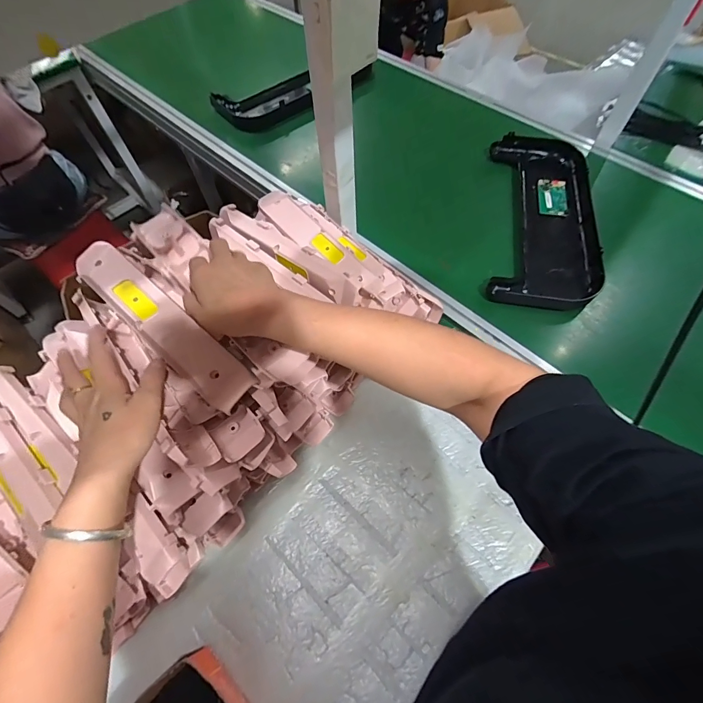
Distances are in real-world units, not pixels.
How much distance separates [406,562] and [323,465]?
6.96 inches

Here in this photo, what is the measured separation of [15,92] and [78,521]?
1.403 m

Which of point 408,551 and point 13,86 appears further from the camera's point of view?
point 13,86

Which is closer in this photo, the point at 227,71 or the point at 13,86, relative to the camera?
the point at 13,86

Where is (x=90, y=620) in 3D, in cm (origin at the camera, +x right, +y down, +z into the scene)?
(-16.2, 16.7, 22.9)

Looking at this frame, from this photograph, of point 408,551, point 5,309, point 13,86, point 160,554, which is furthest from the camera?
point 5,309

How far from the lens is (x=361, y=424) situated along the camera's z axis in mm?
595

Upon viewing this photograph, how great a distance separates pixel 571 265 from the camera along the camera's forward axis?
0.760 meters

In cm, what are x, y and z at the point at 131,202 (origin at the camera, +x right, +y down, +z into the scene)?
(-115.7, -78.8, 193.8)

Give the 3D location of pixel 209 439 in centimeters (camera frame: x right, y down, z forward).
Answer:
(-14.7, 9.1, 38.0)

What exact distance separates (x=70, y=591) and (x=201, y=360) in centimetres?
20.5

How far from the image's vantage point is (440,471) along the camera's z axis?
0.566 metres

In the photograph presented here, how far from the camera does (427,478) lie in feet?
1.846

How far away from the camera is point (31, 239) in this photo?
120.1 centimetres

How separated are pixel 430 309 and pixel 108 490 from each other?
53.2 cm

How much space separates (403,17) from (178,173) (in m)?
1.428

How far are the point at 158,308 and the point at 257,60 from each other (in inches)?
73.03

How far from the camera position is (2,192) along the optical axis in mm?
1105

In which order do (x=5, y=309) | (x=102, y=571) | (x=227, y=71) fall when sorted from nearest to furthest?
(x=102, y=571) → (x=5, y=309) → (x=227, y=71)

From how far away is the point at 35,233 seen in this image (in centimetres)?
120.3

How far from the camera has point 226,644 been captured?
0.469 m

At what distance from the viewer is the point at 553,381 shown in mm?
267

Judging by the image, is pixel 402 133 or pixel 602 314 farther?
pixel 402 133
